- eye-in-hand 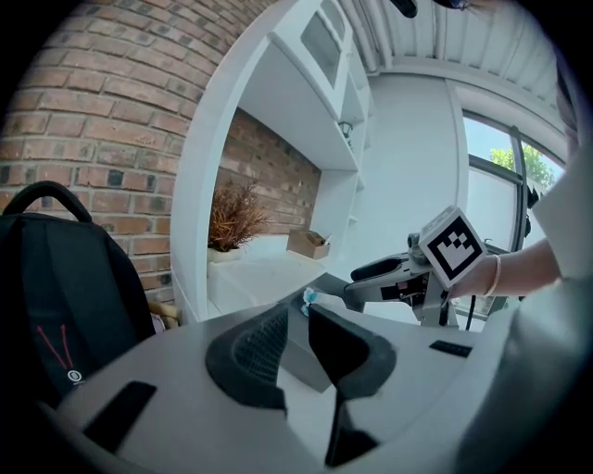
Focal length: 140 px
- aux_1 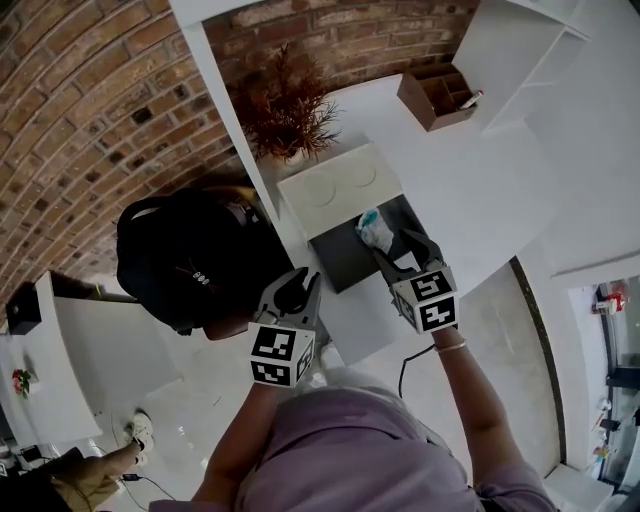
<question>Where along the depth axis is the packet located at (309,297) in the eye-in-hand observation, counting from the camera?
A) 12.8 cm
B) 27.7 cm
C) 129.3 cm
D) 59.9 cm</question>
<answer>B</answer>
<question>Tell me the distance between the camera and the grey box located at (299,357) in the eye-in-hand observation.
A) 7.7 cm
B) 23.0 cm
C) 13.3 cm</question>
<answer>C</answer>
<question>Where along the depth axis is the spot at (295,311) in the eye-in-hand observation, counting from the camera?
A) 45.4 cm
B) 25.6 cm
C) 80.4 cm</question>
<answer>B</answer>
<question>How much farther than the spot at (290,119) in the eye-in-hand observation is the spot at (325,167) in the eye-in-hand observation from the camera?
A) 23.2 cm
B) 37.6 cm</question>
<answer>B</answer>
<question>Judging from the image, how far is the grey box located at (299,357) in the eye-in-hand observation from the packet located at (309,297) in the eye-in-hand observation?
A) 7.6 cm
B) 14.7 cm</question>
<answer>B</answer>
